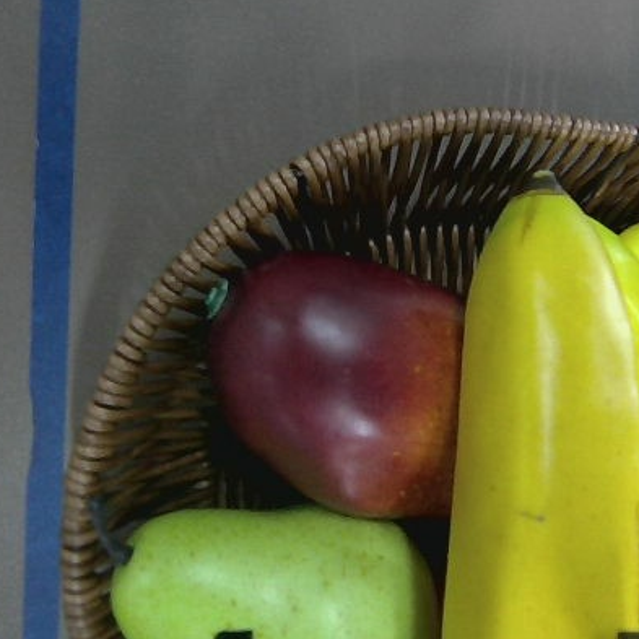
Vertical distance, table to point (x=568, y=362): 8.8 centimetres.
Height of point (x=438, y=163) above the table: 2.9 centimetres.
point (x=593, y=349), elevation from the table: 8.9 centimetres.
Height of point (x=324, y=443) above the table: 6.3 centimetres.
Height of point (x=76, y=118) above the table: 0.0 centimetres.
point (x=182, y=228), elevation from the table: 0.0 centimetres.
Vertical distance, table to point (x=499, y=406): 8.3 centimetres.
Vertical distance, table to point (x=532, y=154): 3.6 centimetres.
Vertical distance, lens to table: 23.0 centimetres.
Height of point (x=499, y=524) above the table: 9.2 centimetres.
